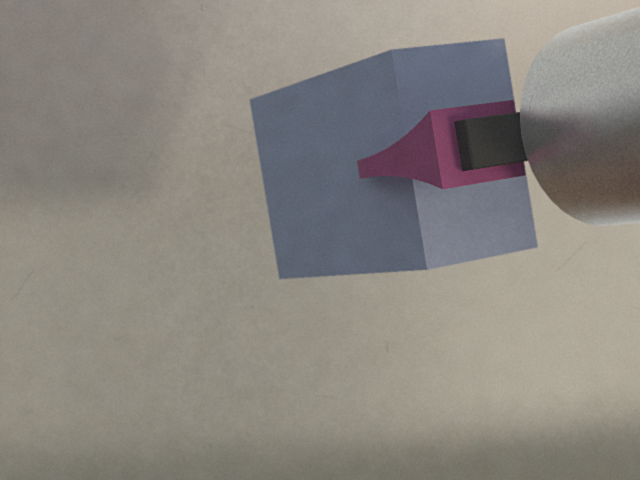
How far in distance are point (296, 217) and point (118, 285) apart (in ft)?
0.774

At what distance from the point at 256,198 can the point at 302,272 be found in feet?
0.603

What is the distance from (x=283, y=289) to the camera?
750 millimetres

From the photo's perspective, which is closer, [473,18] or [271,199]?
[271,199]

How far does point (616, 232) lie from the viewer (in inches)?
29.71

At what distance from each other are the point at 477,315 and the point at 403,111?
35.7cm

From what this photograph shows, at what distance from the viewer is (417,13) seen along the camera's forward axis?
25.30 inches

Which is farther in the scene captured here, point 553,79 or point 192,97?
point 192,97

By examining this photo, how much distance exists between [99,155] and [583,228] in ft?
0.925

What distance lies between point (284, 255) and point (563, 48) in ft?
0.630

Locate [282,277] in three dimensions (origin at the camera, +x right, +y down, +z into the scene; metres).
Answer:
(-0.016, 0.016, 0.543)

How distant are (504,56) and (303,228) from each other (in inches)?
4.32

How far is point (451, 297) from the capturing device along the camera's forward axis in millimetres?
771

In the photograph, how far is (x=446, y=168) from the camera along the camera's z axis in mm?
378

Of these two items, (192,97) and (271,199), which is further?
(192,97)

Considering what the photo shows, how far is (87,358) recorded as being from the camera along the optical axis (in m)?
0.765

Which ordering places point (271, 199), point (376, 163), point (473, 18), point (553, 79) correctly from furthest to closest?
1. point (473, 18)
2. point (271, 199)
3. point (376, 163)
4. point (553, 79)

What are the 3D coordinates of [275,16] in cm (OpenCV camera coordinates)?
(-2.2, -11.0, 63.3)

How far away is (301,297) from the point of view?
29.75 inches

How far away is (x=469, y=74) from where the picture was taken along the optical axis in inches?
18.07

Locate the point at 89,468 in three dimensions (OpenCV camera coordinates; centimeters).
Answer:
(-14.8, 14.7, 82.7)

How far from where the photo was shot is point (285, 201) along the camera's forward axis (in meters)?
0.530

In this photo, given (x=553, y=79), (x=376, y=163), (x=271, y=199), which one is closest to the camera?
(x=553, y=79)
